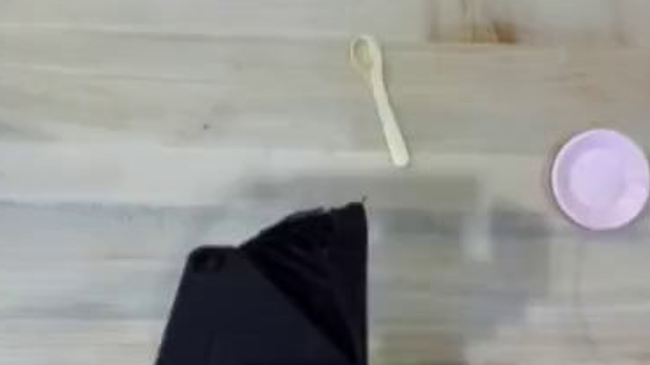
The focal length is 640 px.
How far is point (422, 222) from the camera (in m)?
0.514
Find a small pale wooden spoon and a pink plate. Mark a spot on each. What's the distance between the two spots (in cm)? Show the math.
Small pale wooden spoon: pixel (367, 61), depth ≈ 52.0 cm
Pink plate: pixel (599, 169), depth ≈ 51.5 cm
Offset in the image plane ≈ 20.5 cm
Depth offset = 52.0 - 51.5 = 0.5 cm
Total distance = √(offset in the image plane² + depth offset²) = √(20.5² + 0.5²) = 20.5 cm
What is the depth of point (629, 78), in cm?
52.5
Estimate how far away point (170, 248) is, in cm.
50.7
